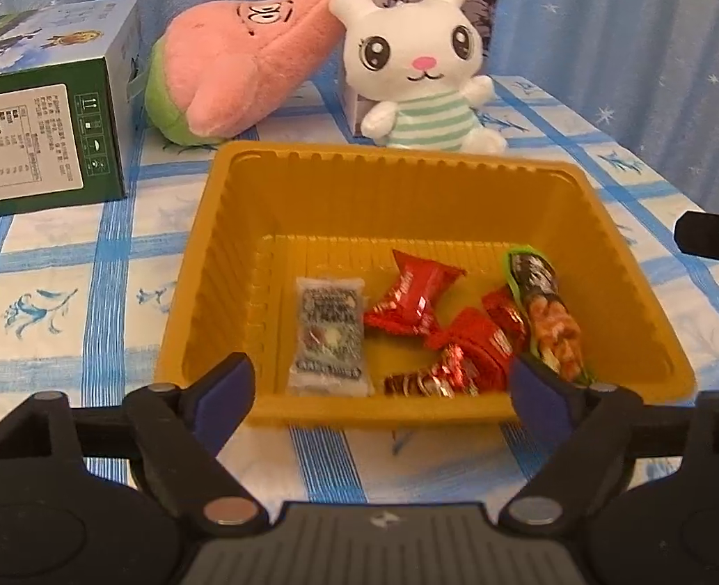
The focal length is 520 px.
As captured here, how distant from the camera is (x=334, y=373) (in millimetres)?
278

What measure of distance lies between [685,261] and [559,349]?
0.743 feet

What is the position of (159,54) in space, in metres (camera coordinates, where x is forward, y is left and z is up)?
(0.438, 0.197, 0.224)

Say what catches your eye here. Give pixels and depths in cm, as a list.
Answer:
- white bunny plush (422, 67): 39.6 cm
- long green-ended snack pack (546, 313): 30.1 cm
- yellow plastic tray (383, 185): 36.7 cm
- green box (24, 122): 33.4 cm
- pink plush (243, 67): 41.7 cm
- grey-white packet (327, 334): 29.6 cm

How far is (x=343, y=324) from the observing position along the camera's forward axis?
0.301 metres

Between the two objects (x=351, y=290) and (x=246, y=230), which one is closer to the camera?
(x=351, y=290)

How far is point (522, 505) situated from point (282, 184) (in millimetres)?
324

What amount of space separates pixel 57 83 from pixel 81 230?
0.388ft

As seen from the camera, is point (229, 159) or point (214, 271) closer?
point (214, 271)

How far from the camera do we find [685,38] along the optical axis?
2.042 feet

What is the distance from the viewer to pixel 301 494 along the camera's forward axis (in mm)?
252

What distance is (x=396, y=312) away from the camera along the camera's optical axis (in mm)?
314

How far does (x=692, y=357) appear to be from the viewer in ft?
1.080

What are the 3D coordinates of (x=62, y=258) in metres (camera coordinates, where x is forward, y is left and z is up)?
(0.350, 0.227, 0.021)

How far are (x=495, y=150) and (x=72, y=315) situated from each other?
0.352 metres

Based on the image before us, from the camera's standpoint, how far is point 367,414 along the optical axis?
21.7 cm

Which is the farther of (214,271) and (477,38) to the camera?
(477,38)

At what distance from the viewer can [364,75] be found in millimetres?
412
